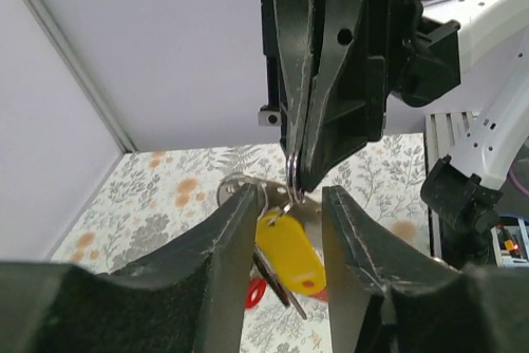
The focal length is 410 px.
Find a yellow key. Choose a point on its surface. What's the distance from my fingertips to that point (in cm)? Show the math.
Where the fingertips would meet: at (286, 194), depth: about 14.9 cm
Yellow key: at (281, 238), depth: about 17.3 cm
Forward = object depth - fingertip depth = 17.3 - 14.9 = 2.4 cm
Right of the fingertips: about -0.3 cm
Down from the fingertips: about 2.1 cm
Total distance = sqrt(forward^2 + right^2 + down^2) = sqrt(2.4^2 + (-0.3)^2 + 2.1^2) = 3.2 cm
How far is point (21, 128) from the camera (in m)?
0.788
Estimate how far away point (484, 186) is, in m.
0.488
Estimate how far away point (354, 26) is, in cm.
20.4
